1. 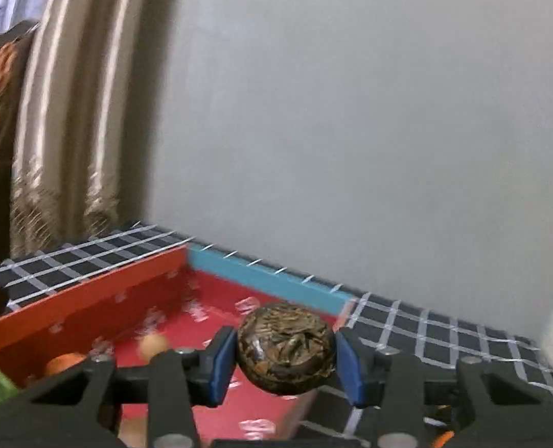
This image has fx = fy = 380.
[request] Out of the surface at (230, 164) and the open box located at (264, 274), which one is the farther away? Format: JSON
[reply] {"result": "surface at (230, 164)"}
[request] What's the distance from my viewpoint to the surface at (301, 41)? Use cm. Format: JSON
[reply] {"result_cm": 50.4}
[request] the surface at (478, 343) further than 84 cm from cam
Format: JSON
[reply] {"result": false}
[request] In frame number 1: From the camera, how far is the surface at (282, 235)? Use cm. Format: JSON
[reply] {"result_cm": 55.5}
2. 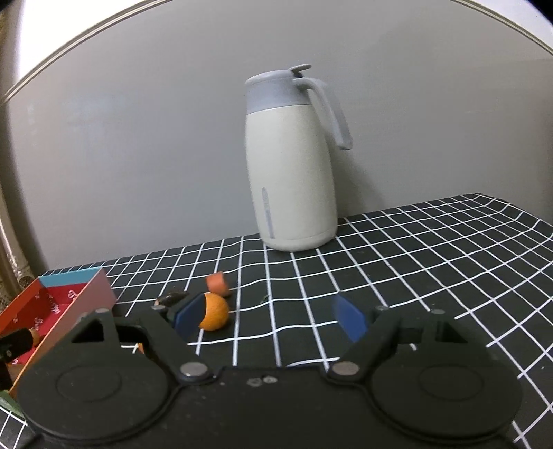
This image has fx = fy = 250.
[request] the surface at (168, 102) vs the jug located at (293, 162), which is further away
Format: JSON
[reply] {"result": "surface at (168, 102)"}
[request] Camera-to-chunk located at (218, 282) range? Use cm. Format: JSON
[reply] {"result_cm": 28.8}
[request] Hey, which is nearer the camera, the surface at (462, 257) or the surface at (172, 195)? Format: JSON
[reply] {"result": "surface at (462, 257)"}
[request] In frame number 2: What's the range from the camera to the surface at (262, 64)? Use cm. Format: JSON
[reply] {"result_cm": 39.6}
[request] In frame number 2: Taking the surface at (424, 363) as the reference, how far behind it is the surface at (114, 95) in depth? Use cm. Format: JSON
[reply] {"result_cm": 34.7}
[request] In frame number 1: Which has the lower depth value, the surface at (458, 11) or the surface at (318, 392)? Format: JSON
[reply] {"result": "surface at (318, 392)"}
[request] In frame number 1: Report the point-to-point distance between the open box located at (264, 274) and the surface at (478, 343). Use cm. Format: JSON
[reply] {"result_cm": 25.3}
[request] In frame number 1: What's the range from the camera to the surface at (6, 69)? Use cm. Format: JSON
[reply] {"result_cm": 62.3}
